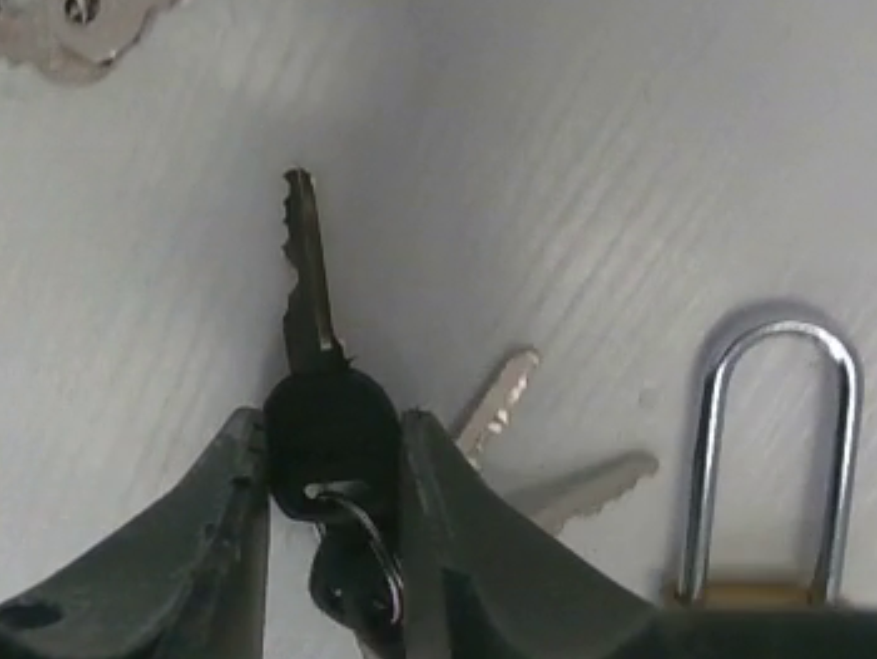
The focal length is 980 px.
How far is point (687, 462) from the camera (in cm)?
15.6
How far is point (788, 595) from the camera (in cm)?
15.8
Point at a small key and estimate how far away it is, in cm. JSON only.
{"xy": [23, 33], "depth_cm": 13.8}
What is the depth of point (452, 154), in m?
0.144
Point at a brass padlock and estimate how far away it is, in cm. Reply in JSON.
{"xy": [697, 590], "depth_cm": 15.9}
